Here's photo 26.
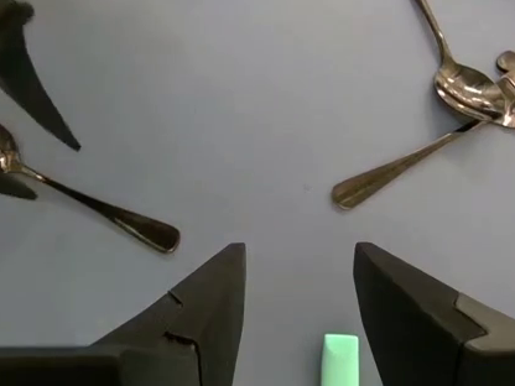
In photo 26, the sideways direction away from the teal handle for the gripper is left.
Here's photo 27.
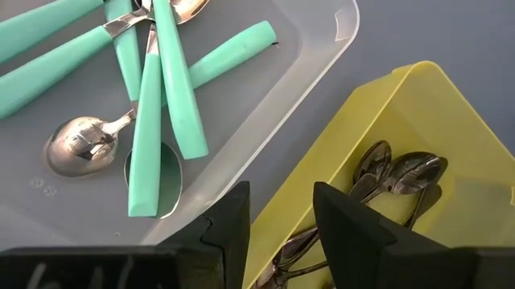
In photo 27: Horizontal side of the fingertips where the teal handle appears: left
